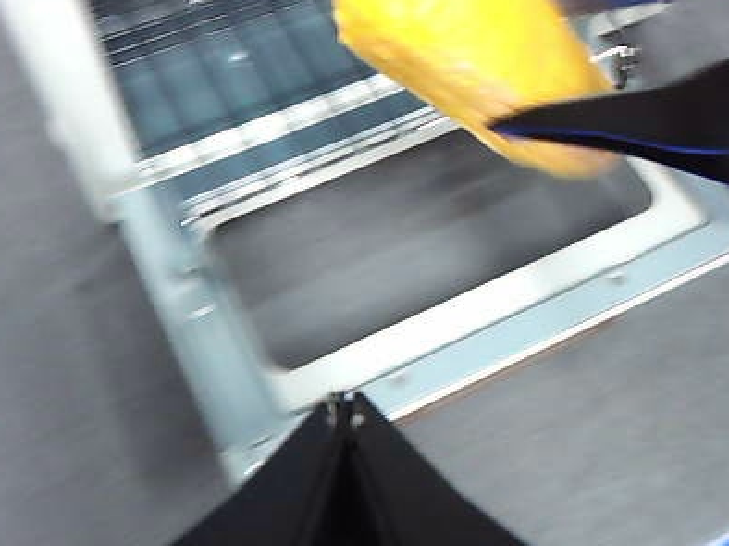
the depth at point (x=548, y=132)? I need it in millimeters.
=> That's 245 mm.
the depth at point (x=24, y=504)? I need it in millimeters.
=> That's 391 mm.
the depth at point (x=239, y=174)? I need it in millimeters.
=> That's 443 mm.
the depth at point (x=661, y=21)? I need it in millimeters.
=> That's 538 mm.
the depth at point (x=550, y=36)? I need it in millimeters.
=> That's 252 mm.
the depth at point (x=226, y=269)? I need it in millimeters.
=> That's 453 mm.
